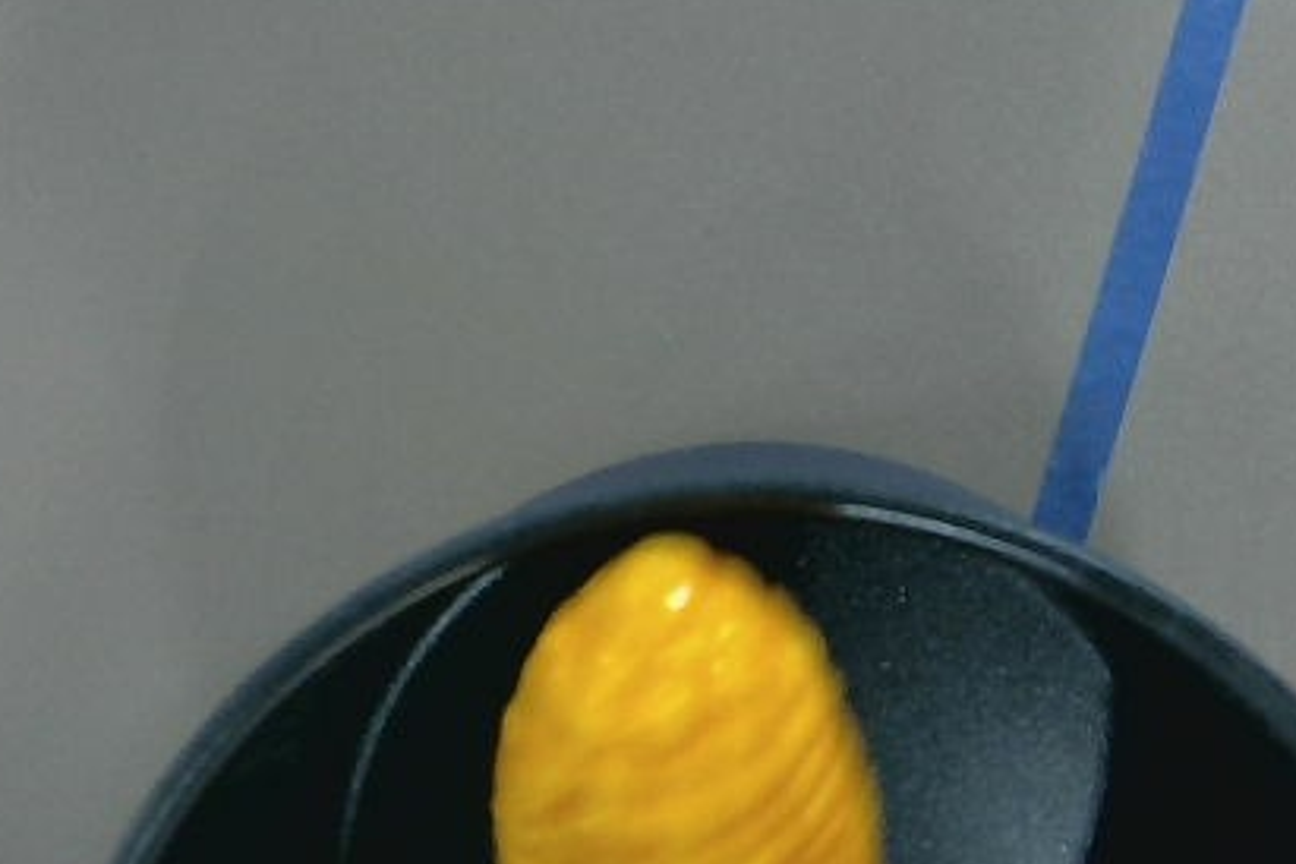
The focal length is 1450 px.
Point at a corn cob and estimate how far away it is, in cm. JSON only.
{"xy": [682, 799], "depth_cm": 17.1}
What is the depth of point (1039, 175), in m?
0.25
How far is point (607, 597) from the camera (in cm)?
18.2
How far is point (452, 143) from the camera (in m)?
0.26
